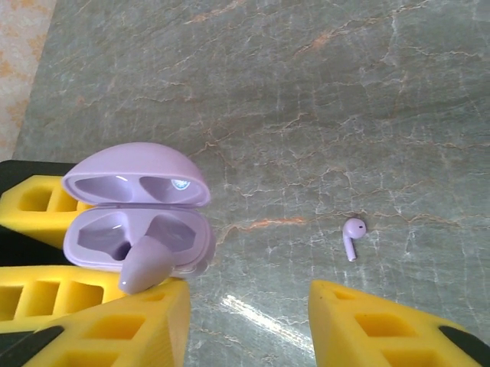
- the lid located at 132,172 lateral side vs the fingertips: left
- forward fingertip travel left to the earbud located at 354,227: 0.12m
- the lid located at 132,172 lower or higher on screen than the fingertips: higher
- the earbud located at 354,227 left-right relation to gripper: right
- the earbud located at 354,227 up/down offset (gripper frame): down: 0.06m
